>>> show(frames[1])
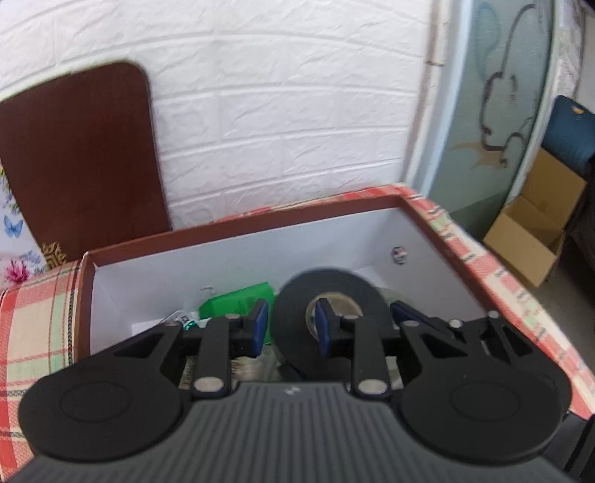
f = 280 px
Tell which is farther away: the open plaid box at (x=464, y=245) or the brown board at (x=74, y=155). The open plaid box.
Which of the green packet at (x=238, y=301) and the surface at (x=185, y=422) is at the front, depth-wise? The surface at (x=185, y=422).
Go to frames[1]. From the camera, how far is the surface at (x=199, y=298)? 24.7 centimeters.
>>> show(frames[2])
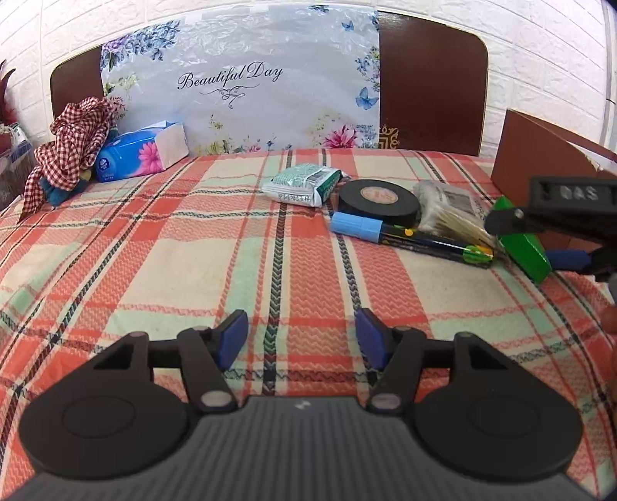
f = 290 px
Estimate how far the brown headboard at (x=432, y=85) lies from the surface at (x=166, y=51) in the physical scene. 44.3 centimeters.
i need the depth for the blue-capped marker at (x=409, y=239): 21.0 centimeters.
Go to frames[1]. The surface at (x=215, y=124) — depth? 33.4 centimeters.
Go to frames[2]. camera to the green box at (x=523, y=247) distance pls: 17.4 centimeters.
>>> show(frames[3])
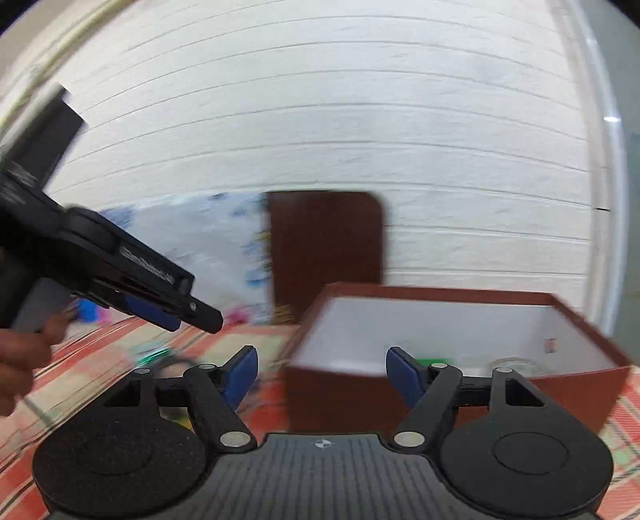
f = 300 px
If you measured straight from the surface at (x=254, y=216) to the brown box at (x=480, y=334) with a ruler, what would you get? 38.0 centimeters.
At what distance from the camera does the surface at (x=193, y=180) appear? 49.6 centimeters.
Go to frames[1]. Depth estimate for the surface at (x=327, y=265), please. 28.6 centimeters.
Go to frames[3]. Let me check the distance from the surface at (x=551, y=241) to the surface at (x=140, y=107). 89.4 centimeters.
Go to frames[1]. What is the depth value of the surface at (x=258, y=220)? 21.8 centimeters.
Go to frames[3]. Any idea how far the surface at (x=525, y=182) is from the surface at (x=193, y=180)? 61.7 centimeters.
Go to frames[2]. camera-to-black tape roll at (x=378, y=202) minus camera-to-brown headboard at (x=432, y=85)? -13.8 centimeters.
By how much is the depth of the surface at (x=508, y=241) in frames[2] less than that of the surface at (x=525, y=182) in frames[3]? 25.5 centimeters.
